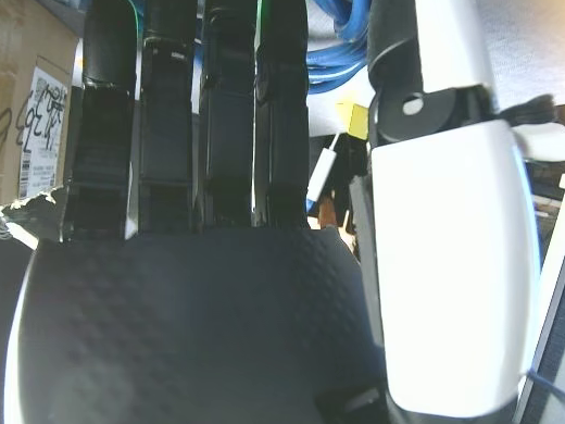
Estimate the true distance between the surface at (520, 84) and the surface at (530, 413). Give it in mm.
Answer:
Around 420 millimetres, point to point.
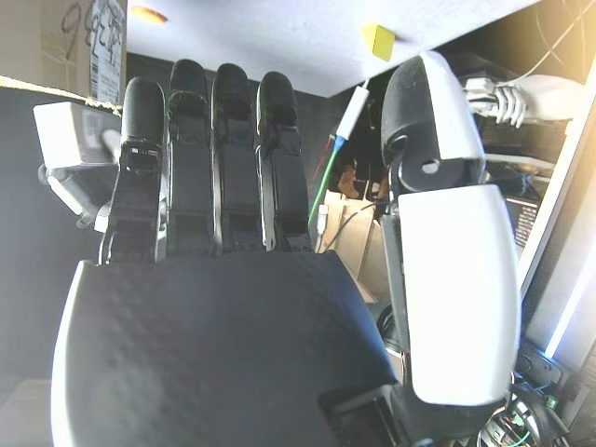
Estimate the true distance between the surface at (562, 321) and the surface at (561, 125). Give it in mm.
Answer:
Around 943 millimetres, point to point.
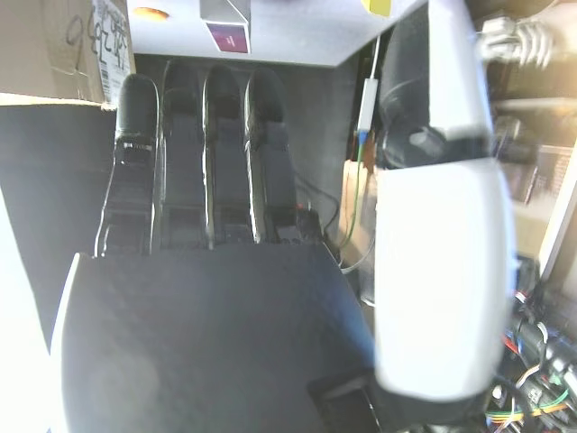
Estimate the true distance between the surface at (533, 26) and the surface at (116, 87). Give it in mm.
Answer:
Around 1164 millimetres, point to point.
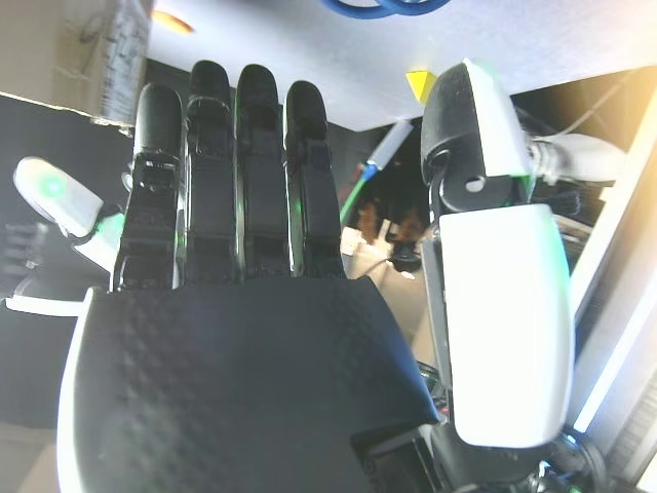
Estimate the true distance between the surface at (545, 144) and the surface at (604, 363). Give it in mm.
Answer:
Around 886 millimetres, point to point.
